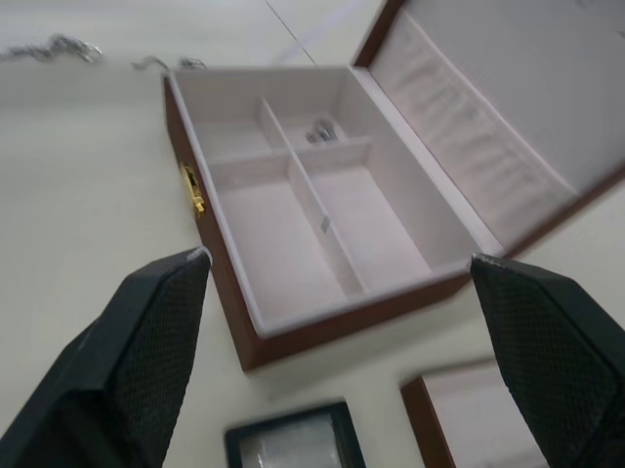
### Compare the depth of pixel x=170, y=117 and pixel x=75, y=35. Which is farther? Reply in plain English.
Pixel x=75, y=35 is the more distant one.

### From the camera's point of view, which is nearer: pixel x=391, y=182 or pixel x=302, y=438? Reply in plain English.
Pixel x=302, y=438, by the look of it.

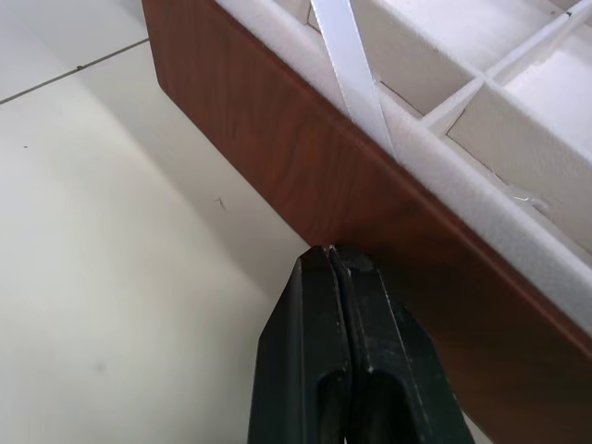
### Compare the depth of pixel x=233, y=45 and pixel x=580, y=380. Which is farther? Reply in plain English.
Pixel x=233, y=45 is the more distant one.

### From the camera's point of view, which is nearer: pixel x=450, y=271 or pixel x=115, y=148? Reply in plain English.
Pixel x=450, y=271, by the look of it.

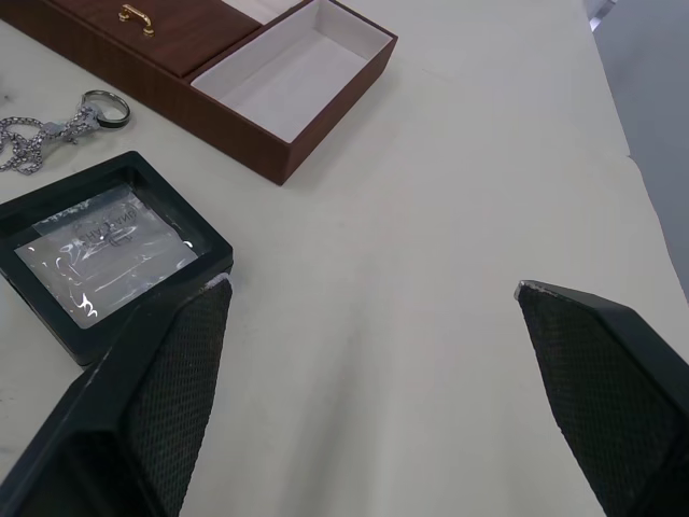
### Compare the depth of pixel x=39, y=148 and pixel x=582, y=337. Which is farther? Reply in plain English.
Pixel x=39, y=148 is the more distant one.

### From the camera's point of view, which is nearer: pixel x=173, y=86 or pixel x=252, y=309? Reply in plain English.
Pixel x=252, y=309, by the look of it.

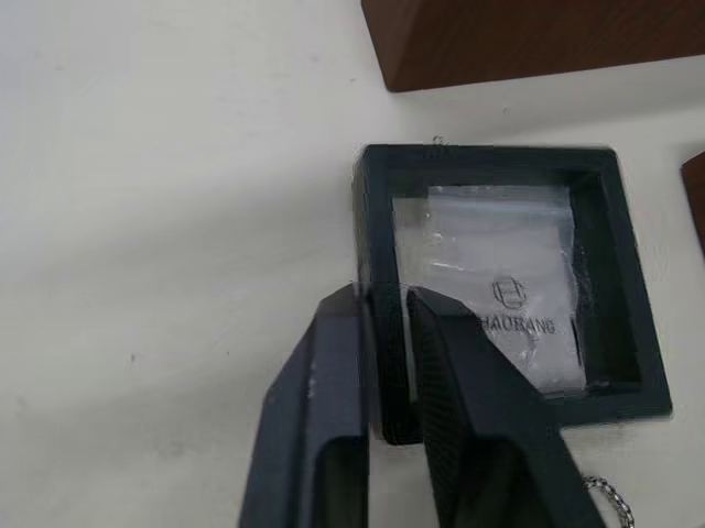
### Compare the depth of pixel x=209, y=309 and pixel x=685, y=34. Which is farther? Reply in plain English.
Pixel x=685, y=34 is the more distant one.

